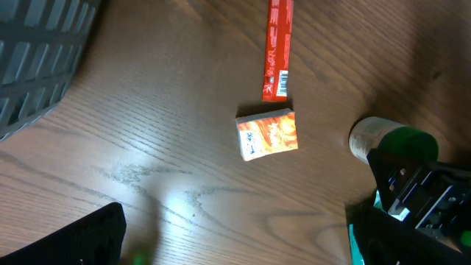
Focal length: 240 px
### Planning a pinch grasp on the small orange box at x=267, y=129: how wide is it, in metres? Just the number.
0.07

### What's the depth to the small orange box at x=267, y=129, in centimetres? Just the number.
29

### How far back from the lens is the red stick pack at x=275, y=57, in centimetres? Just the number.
29

